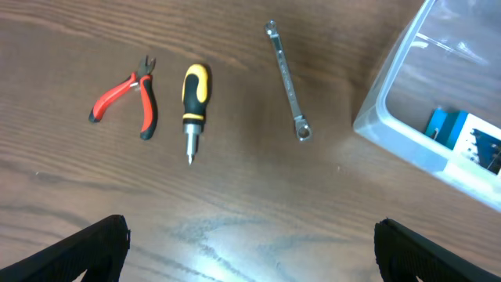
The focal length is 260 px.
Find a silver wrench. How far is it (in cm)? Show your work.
Location: (303, 129)
Opposite edges: (267, 23), (306, 139)
Apparent size = √((306 - 267)² + (139 - 23)²) = 122 px
Physical size ≈ 16.3 cm
Distance from the camera = focal length × physical size / apparent size = 260 × 16.3 / 122 = 34.7 cm
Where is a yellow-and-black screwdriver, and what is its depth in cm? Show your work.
Location: (196, 91)
Opposite edges: (195, 64), (195, 152)
Apparent size = 152 - 64 = 88 px
Physical size ≈ 10.6 cm
Distance from the camera = focal length × physical size / apparent size = 260 × 10.6 / 88 = 31.3 cm
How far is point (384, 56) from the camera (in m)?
0.333
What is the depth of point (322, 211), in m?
0.304
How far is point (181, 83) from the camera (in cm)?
33.2
